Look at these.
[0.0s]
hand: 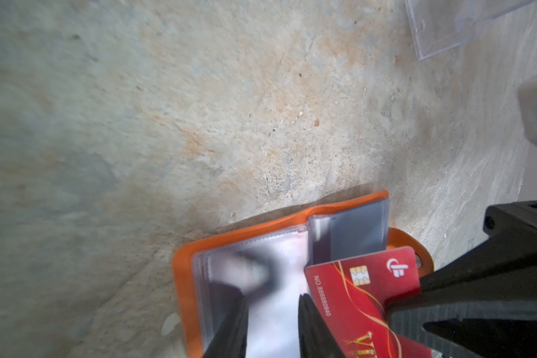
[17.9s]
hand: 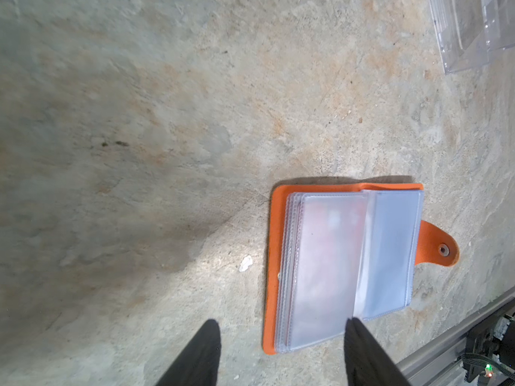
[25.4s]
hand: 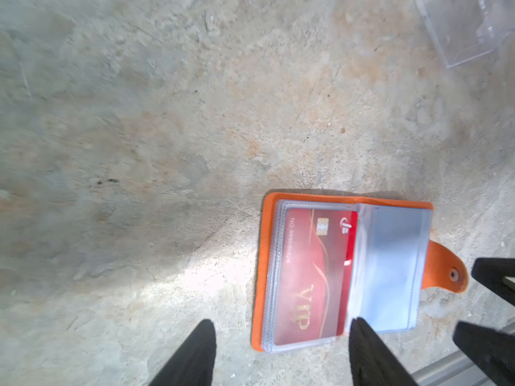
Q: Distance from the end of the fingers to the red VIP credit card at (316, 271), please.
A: 78mm
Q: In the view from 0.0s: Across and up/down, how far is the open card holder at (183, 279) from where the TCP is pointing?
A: 37mm to the left and 17mm up
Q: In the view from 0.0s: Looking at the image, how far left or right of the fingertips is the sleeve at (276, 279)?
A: 3mm to the right
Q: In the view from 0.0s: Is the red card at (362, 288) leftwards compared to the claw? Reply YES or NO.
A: NO
